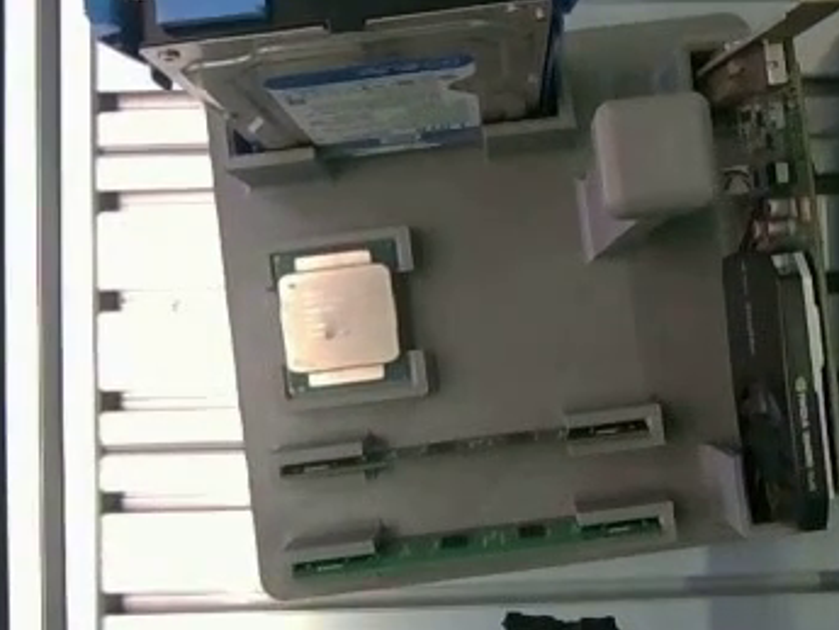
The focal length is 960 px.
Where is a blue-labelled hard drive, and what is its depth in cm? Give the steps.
Location: (341, 47)
Edges: (146, 61), (562, 16)
Size in the image = sqrt((562 - 146)**2 + (61 - 16)**2) = 418 px
Actual size ~ 10.5 cm
Depth = focal length * actual size / size in the image = 960 * 10.5 / 418 = 24.1 cm
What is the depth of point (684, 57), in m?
0.344
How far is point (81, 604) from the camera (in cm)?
37.5
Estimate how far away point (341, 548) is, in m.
0.349
